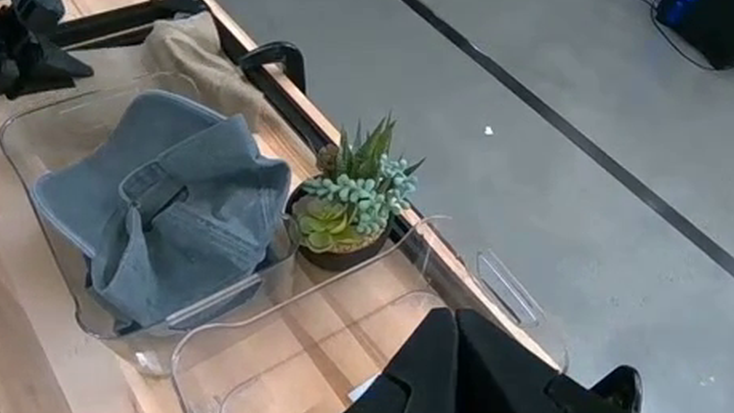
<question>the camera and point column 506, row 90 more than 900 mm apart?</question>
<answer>yes</answer>
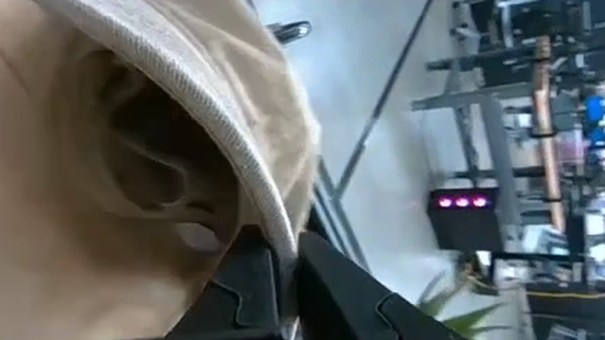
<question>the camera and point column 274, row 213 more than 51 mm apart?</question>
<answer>yes</answer>
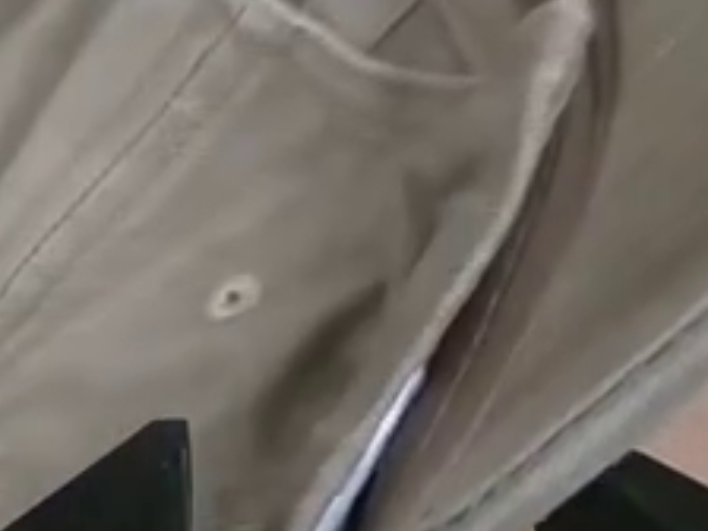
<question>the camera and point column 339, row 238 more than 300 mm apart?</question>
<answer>no</answer>
